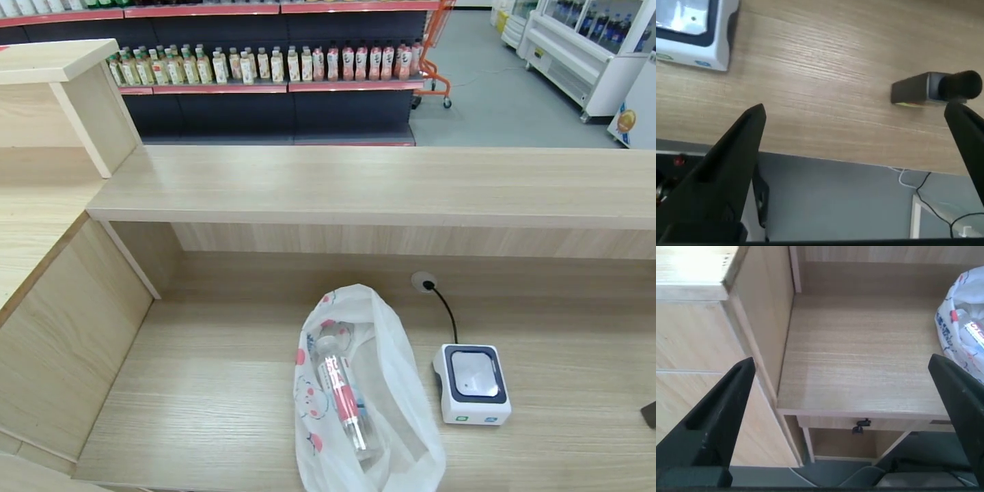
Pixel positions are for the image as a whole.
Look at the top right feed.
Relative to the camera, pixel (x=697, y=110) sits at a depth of 317 millimetres.
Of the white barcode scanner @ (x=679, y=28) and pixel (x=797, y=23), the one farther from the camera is pixel (x=797, y=23).
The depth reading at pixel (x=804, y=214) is 1022 millimetres.
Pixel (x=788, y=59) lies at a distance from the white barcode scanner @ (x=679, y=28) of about 134 millimetres.
